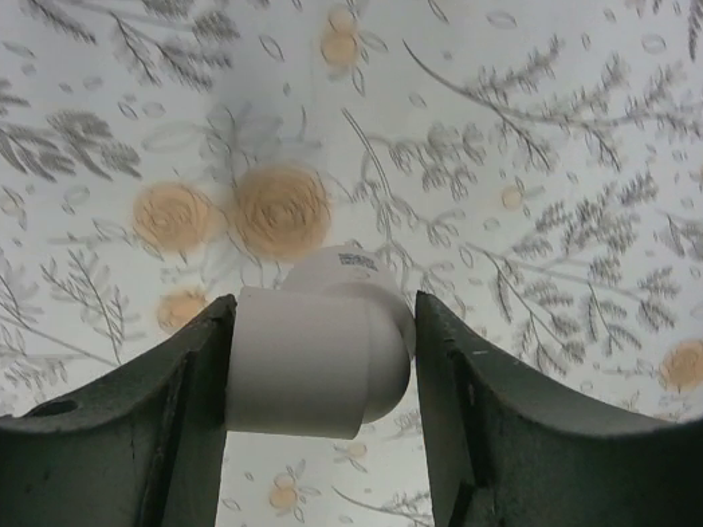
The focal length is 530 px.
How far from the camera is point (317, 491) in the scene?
25.4 centimetres

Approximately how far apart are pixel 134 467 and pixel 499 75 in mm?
186

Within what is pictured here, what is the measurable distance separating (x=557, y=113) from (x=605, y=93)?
22 millimetres

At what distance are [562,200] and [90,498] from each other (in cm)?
21.3

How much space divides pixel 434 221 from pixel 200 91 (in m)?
0.104

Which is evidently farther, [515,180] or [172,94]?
[515,180]

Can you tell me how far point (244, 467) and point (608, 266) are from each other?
18.9cm

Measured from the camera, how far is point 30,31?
165 mm

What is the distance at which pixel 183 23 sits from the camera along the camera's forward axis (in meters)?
0.173

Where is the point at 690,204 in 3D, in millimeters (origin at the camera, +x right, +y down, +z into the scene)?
(153, -27, 240)

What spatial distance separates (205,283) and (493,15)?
0.492 ft

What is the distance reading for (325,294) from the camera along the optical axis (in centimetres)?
13.8

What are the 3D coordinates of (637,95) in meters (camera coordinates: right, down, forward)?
(0.118, -0.069, 0.216)

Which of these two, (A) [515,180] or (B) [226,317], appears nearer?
(B) [226,317]

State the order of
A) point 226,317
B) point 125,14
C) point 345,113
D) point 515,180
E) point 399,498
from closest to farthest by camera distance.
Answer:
point 226,317, point 125,14, point 345,113, point 515,180, point 399,498

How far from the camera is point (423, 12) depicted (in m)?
0.188

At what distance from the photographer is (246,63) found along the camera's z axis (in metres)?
0.182

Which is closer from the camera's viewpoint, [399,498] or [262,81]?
[262,81]

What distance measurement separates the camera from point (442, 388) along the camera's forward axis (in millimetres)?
112

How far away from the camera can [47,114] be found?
0.572ft

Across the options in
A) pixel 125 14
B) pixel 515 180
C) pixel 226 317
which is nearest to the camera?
pixel 226 317

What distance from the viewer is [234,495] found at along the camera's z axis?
245 mm

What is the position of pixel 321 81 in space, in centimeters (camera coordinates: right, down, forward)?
(-1.1, -6.7, 18.9)
